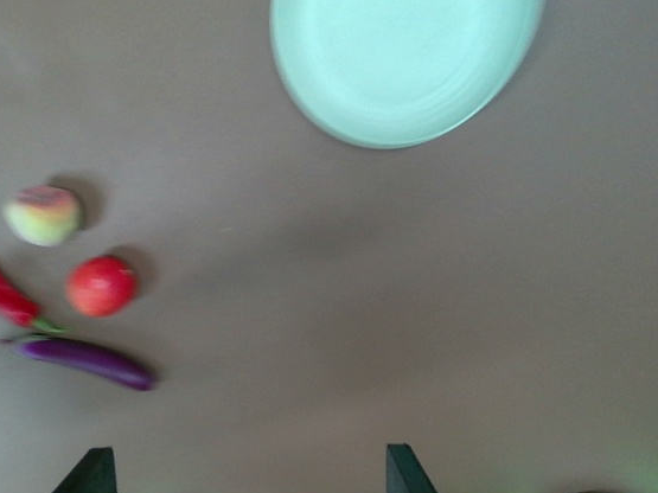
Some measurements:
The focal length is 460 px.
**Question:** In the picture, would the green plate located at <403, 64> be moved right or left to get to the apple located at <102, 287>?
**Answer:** left

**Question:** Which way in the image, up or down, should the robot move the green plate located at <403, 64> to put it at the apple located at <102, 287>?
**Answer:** down

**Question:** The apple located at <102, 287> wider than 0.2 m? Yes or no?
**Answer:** no

